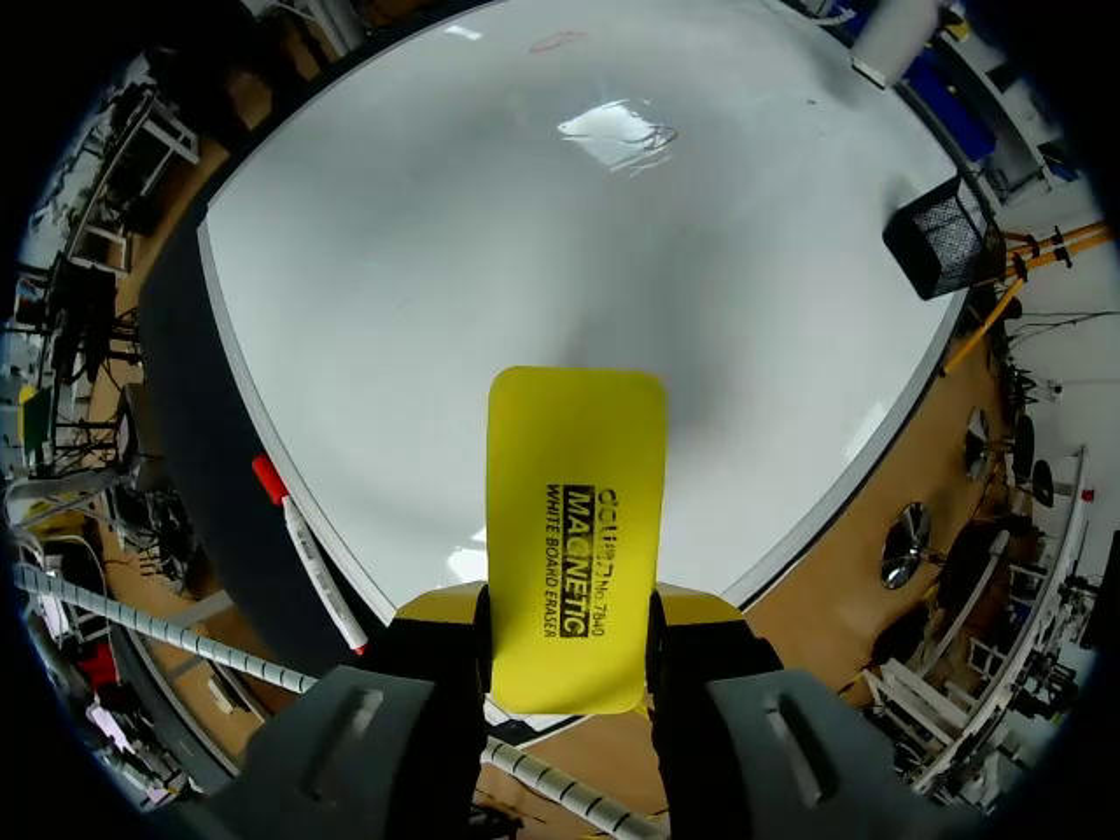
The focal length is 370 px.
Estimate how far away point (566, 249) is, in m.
0.196
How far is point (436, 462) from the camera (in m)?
0.197
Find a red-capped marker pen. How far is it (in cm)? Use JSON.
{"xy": [310, 557], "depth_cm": 19.3}
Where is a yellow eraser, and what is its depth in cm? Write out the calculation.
Pixel: (576, 522)
Endpoints: (484, 538), (658, 545)
Apparent span = sqrt((658 - 484)^2 + (545 - 538)^2) = 174 px
Physical span ≈ 4.5 cm
Depth = focal length * physical span / apparent span = 370 * 4.5 / 174 = 9.6 cm
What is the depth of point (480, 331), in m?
0.196
